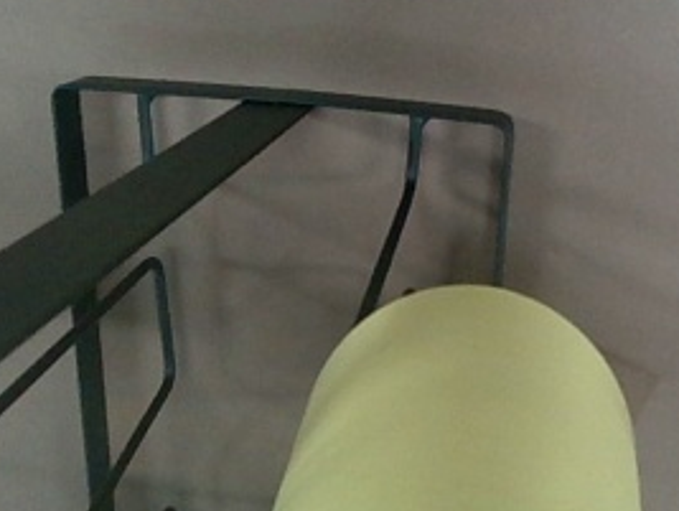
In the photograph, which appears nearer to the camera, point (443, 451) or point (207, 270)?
point (443, 451)

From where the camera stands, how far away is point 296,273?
310 mm

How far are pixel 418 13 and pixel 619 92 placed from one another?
6.0 cm

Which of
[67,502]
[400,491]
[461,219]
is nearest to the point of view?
[400,491]

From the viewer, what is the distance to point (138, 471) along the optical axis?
13.75 inches

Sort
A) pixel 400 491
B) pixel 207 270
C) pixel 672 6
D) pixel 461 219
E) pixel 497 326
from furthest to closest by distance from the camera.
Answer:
pixel 207 270
pixel 461 219
pixel 672 6
pixel 497 326
pixel 400 491

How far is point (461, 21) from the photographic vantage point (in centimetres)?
27.2

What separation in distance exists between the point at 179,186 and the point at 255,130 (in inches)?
2.37

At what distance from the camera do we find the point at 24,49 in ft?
1.005

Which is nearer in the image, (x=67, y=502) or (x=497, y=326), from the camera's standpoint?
(x=497, y=326)

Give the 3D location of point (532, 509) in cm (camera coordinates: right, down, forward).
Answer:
(2.6, 3.5, 13.2)

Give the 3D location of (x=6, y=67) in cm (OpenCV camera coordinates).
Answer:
(-9.6, -5.5, 31.0)

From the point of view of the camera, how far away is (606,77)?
266 millimetres

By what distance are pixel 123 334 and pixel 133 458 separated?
0.046 metres

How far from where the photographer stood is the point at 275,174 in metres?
0.300

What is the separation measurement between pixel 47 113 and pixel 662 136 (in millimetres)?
182

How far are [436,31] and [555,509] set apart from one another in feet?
0.560

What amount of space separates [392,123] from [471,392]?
0.142 metres

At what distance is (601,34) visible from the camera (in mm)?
263

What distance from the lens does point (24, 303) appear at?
6.01 inches

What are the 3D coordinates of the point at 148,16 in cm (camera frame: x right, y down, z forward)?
(-5.3, -6.8, 29.4)

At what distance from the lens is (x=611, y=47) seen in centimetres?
26.3

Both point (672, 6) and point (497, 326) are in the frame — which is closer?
point (497, 326)
